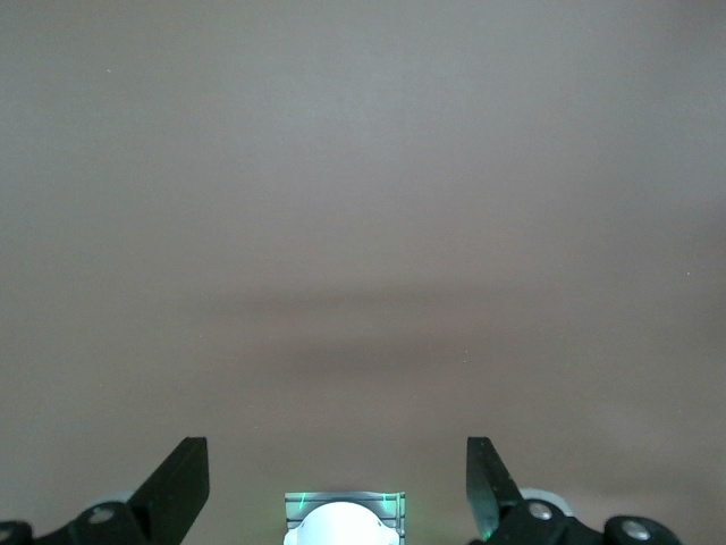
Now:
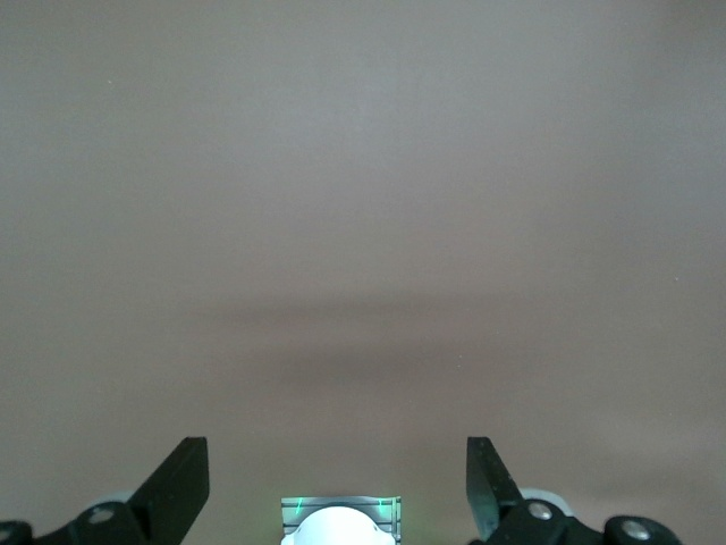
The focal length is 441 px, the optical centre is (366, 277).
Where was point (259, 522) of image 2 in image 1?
[262, 518]
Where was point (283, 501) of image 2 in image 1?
[286, 496]
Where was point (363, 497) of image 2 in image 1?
[367, 493]
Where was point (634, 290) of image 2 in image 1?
[642, 283]
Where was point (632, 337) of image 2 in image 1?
[640, 331]
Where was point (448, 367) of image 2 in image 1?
[453, 362]
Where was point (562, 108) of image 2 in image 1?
[570, 97]
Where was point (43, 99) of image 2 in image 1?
[39, 89]
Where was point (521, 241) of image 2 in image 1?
[527, 234]
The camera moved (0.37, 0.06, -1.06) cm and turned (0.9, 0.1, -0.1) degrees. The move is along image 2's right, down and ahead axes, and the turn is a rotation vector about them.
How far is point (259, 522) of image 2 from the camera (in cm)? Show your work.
Match in image 1: (262, 518)
Lens distortion: small
With the camera's turn undone = (262, 518) rotated by (-0.9, -0.1, 0.1) degrees = (260, 527)
Shift in y = 527 − 522 = 5 px, too small to triangulate
Depth by eye ≈ 72.4 cm
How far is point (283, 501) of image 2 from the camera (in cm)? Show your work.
Match in image 1: (286, 496)
Lens distortion: small
With the camera's turn undone = (286, 496) rotated by (-0.9, -0.1, 0.1) degrees = (284, 505)
Shift in y = 505 − 501 = 4 px, too small to triangulate
Depth by eye ≈ 71.6 cm
